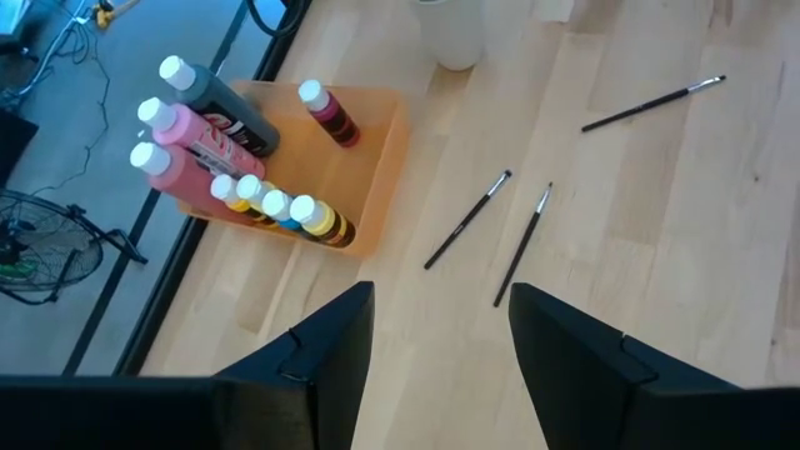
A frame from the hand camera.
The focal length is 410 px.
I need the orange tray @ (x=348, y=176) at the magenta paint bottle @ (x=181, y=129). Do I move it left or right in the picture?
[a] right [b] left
b

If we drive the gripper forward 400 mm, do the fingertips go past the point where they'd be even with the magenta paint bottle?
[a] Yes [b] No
a

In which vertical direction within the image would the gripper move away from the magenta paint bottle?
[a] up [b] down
b

